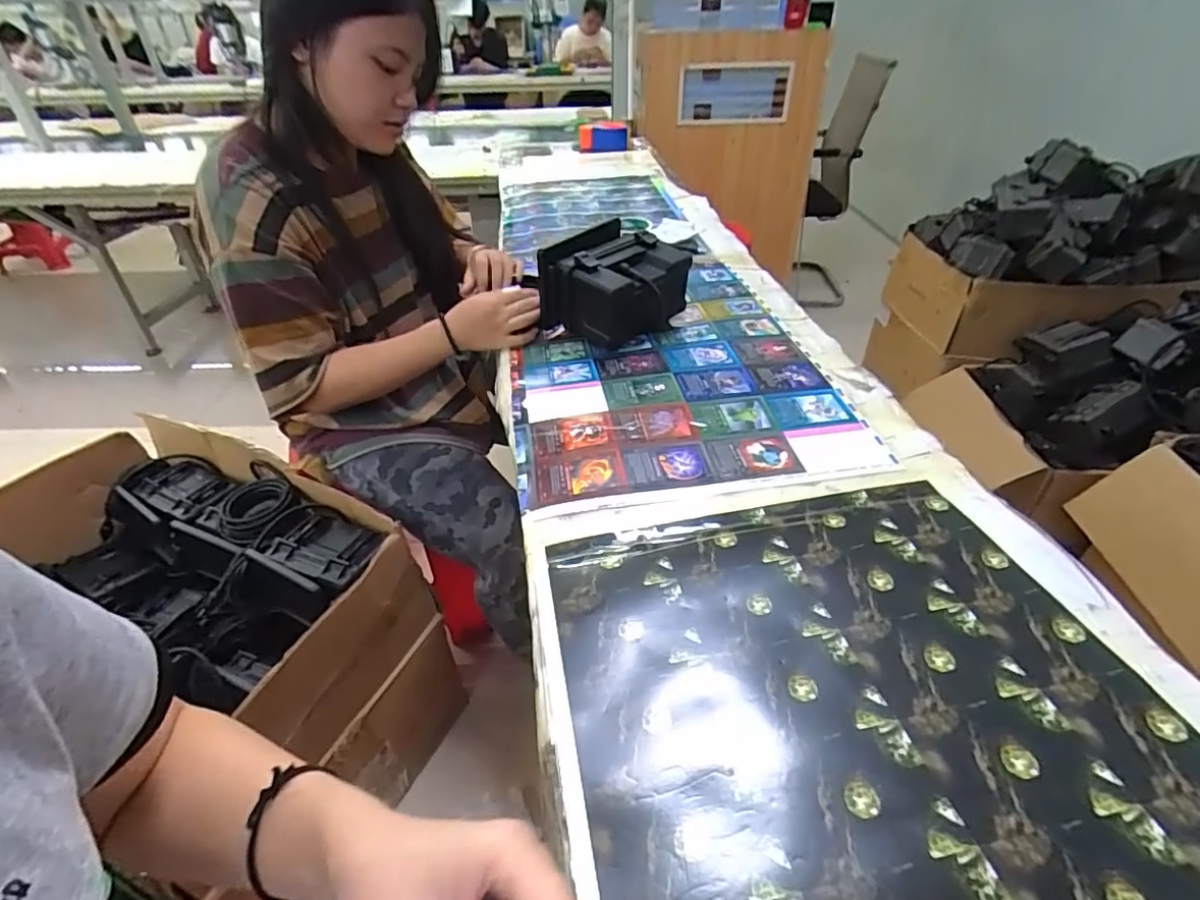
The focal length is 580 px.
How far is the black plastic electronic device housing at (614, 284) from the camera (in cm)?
79.4
